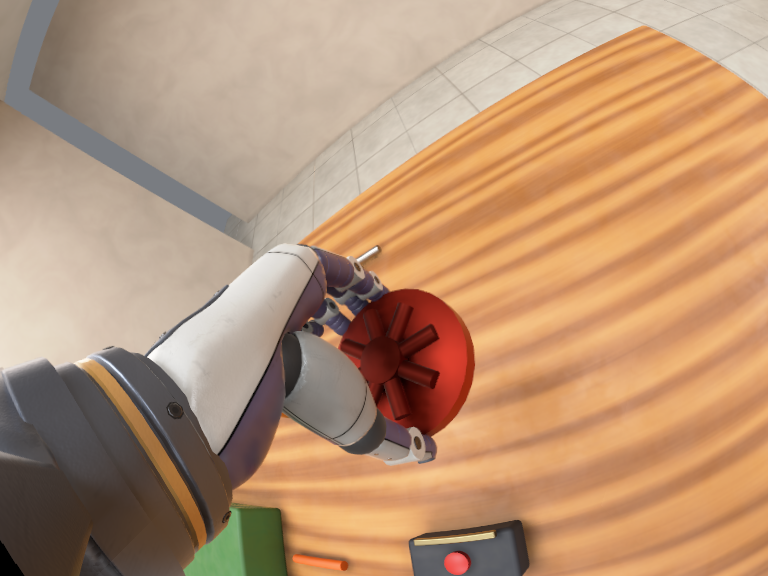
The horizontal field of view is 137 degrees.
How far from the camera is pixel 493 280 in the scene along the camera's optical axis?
387 millimetres

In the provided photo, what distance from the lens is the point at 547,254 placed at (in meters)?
0.351

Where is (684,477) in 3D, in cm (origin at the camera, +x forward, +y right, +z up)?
(16.3, 27.4, -17.3)

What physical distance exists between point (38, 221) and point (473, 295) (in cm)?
272.6

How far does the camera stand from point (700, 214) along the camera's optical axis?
231 millimetres

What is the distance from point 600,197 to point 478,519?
40.2cm

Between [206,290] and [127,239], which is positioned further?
[206,290]

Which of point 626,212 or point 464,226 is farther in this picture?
point 464,226

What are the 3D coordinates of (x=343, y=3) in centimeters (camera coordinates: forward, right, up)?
(183.7, -32.2, 226.2)

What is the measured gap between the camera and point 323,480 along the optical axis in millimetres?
423

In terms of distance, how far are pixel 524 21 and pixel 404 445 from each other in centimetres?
317.7

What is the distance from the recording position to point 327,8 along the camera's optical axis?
185.4cm

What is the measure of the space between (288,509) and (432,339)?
479 mm

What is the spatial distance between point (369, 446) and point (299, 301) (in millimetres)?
61

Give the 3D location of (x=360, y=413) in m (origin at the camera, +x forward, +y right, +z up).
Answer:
(0.106, -0.008, -0.044)

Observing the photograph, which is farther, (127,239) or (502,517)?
(127,239)

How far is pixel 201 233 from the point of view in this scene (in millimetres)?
2609

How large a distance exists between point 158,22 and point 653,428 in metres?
3.432

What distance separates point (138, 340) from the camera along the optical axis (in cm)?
173.6

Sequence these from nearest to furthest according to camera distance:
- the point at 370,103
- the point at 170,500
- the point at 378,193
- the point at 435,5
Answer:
1. the point at 170,500
2. the point at 378,193
3. the point at 435,5
4. the point at 370,103

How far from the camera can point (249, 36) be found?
1.915 metres

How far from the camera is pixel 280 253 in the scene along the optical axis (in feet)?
0.410

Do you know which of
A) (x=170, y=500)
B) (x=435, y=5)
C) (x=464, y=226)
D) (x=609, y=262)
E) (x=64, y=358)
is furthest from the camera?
(x=435, y=5)
